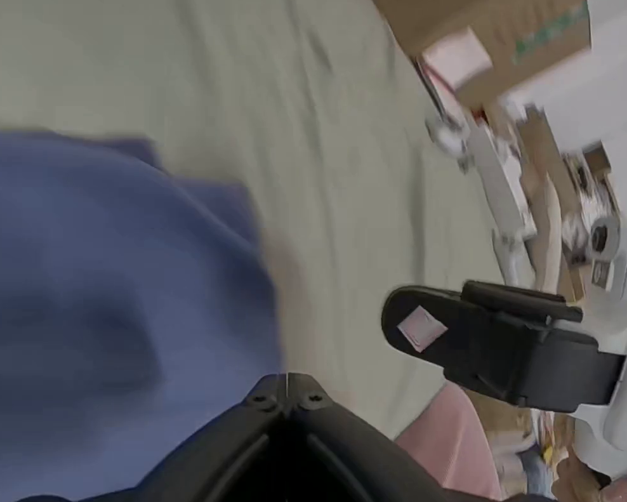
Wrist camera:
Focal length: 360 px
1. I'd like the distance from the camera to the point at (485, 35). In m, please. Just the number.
0.699
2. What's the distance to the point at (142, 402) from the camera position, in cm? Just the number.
15.3
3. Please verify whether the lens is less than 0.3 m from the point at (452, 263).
No.
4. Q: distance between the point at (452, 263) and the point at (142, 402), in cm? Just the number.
44.1
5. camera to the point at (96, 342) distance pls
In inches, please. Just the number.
5.7
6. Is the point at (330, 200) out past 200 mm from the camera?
Yes.
